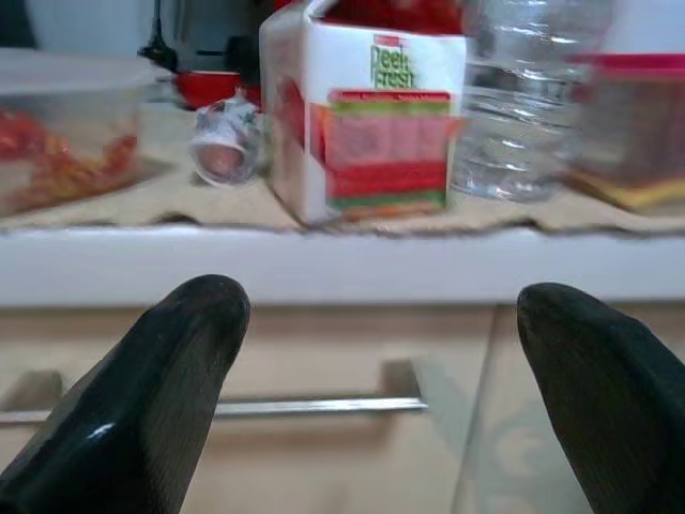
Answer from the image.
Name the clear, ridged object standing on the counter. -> A plastic bottle
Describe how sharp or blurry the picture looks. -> Somewhat blurry and soft
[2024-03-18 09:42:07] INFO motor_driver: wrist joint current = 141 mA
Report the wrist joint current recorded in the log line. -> 141 mA
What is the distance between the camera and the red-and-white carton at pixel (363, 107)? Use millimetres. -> About 193 millimeters
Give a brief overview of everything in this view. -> Two dark gripper fingers reach in from the bottom corners, in front of pale cabinet fronts with a metal handle. On the counter above are a printed carton, a clear plastic bottle, a crumpled silvery item and see-through containers. Some red and black items are blurred in the background.
